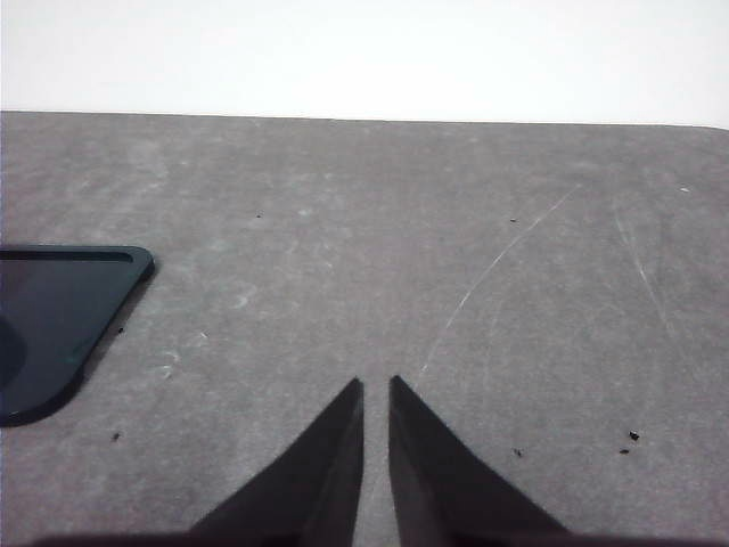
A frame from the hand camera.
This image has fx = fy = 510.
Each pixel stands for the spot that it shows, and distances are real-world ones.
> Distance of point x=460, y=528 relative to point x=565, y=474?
201 millimeters
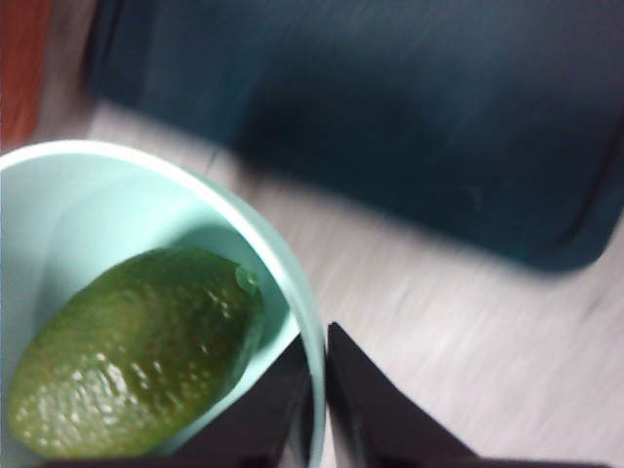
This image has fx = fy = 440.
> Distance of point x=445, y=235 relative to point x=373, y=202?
35 millimeters
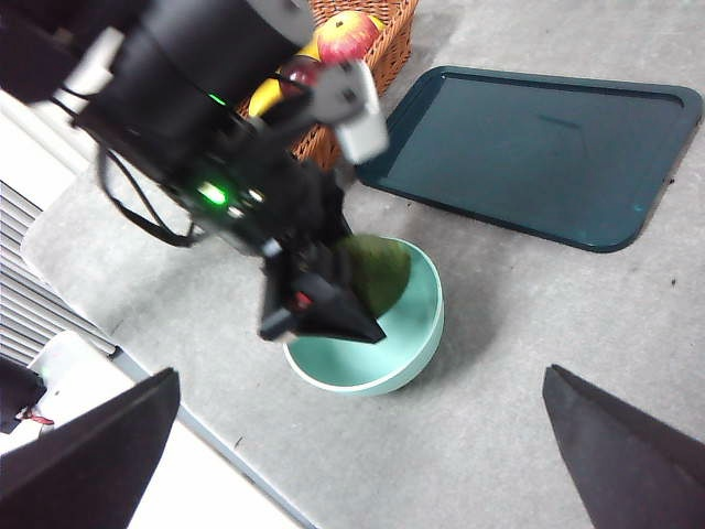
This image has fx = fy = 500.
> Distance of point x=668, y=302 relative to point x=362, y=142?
222 millimeters
